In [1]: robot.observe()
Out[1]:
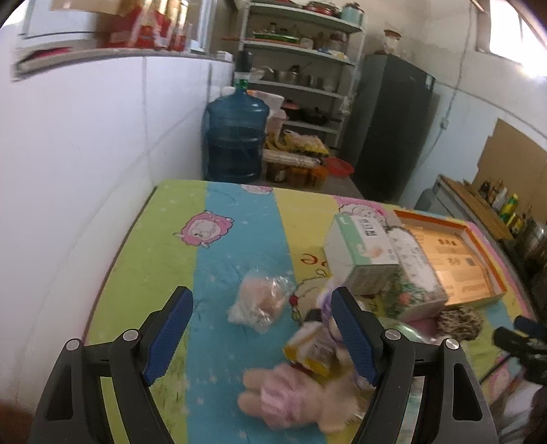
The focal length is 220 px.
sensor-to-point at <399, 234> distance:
11.7 in.
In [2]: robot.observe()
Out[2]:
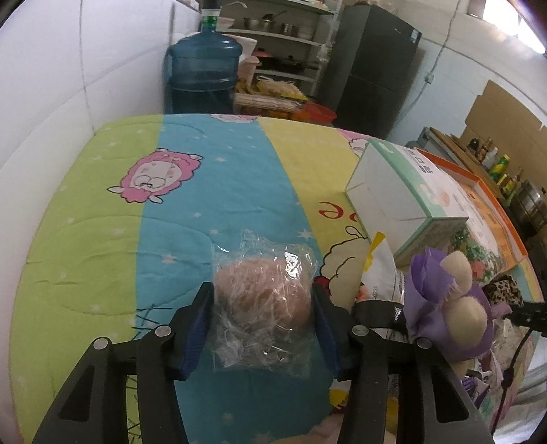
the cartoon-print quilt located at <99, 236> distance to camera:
5.1 in.
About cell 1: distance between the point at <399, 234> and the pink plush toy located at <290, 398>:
10.5 in.
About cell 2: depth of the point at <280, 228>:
6.6 in.
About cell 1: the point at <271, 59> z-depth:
67.2 in.
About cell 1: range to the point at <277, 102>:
46.6 in.
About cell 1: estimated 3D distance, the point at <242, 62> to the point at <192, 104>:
12.8 in.
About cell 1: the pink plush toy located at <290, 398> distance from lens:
5.6 in.
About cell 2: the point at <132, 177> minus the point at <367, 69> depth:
-49.2 in.
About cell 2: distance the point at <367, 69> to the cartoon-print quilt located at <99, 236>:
80.3 in.
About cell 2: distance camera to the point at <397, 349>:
2.4 in.
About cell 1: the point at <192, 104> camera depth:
23.8 in.
